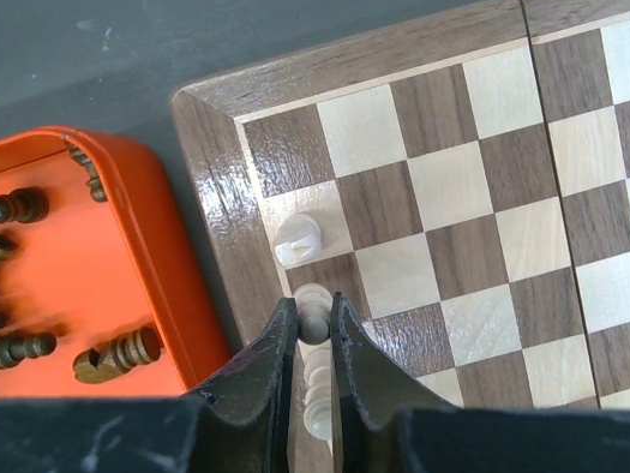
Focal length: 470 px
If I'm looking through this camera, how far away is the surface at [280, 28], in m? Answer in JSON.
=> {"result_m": 0.206}
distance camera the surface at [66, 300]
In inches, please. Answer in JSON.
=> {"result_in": 8.7}
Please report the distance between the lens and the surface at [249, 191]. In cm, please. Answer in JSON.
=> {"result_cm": 19.1}
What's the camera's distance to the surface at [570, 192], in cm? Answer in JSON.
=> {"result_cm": 19.0}
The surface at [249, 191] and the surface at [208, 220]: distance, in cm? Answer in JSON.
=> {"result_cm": 2.1}
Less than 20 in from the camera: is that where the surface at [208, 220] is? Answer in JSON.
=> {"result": true}
